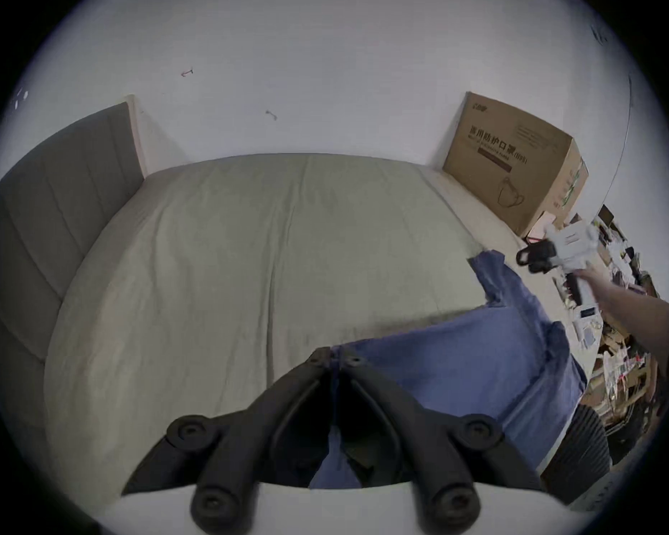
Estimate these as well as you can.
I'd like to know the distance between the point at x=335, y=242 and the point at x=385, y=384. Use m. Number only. 0.333
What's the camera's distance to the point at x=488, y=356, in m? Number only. 0.239
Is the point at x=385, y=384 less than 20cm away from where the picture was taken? Yes.
